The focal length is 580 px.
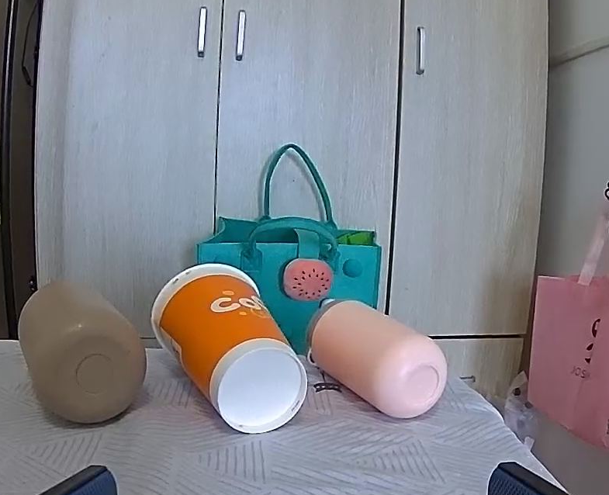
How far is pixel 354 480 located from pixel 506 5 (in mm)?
1159

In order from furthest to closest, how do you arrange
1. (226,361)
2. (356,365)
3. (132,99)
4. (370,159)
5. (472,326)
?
(472,326) → (370,159) → (132,99) → (356,365) → (226,361)

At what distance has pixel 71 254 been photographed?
1055 mm

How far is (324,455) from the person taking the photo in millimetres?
320

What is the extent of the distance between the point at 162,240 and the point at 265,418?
787mm

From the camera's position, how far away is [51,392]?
0.318 metres

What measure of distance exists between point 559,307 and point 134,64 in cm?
91.1

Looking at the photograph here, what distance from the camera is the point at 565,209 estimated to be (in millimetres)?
1163

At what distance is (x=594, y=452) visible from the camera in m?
0.926

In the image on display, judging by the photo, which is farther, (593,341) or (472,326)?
(472,326)

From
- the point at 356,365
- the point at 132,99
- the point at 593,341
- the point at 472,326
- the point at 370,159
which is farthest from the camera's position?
the point at 472,326

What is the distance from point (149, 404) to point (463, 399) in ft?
0.754

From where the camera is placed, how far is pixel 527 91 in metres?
1.180

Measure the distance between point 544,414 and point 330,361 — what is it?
2.857 feet

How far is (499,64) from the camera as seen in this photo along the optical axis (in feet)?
3.800

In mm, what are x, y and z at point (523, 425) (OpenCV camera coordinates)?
(461, 360, 1105)

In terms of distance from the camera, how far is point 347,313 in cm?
43.0

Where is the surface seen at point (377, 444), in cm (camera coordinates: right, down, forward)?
(4.6, 12.1, 34.0)

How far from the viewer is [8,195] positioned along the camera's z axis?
0.959 metres

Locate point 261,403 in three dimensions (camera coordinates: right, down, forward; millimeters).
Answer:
(-26, 95, 344)

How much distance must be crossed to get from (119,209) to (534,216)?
877 millimetres

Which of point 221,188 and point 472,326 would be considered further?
point 472,326

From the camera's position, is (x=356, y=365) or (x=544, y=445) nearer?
(x=356, y=365)
